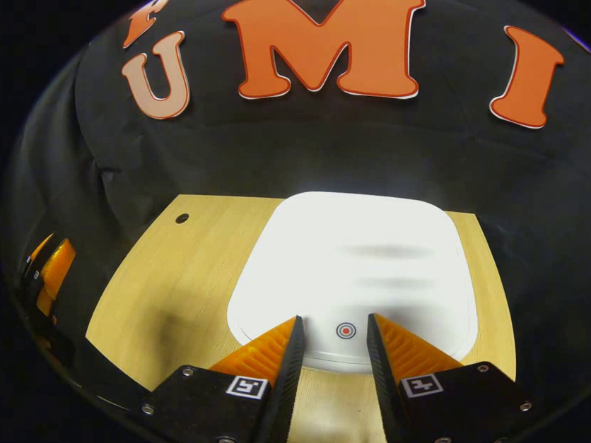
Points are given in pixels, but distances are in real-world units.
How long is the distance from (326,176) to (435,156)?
0.252 meters

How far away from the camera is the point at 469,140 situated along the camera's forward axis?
338 mm

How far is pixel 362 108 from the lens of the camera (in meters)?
0.370

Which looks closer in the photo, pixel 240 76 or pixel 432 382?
pixel 432 382

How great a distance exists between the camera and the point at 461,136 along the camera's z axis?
0.338 m

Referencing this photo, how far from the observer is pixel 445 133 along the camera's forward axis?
1.143 ft

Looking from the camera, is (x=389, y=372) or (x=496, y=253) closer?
(x=389, y=372)

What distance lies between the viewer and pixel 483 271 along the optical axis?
0.382m

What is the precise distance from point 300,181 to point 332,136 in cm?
17.1

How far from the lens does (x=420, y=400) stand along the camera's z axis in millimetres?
46

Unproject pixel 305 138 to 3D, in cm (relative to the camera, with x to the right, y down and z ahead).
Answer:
(1.7, -19.9, 46.6)

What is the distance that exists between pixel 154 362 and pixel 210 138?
56.6 centimetres

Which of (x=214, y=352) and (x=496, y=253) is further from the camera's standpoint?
(x=496, y=253)

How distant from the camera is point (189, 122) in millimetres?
489

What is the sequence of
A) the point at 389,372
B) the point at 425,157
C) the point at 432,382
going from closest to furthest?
the point at 432,382 → the point at 389,372 → the point at 425,157

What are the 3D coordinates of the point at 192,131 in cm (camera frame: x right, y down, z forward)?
(-26.5, -26.1, 50.8)

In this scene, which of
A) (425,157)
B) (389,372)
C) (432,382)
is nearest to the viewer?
(432,382)

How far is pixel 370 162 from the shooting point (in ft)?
1.536

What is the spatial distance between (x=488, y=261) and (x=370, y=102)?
471mm

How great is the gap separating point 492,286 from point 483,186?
0.860ft

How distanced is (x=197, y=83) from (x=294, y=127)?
0.258m

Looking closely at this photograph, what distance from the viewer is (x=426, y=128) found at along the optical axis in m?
0.357

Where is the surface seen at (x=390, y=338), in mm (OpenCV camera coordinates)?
(50, 71, 104)
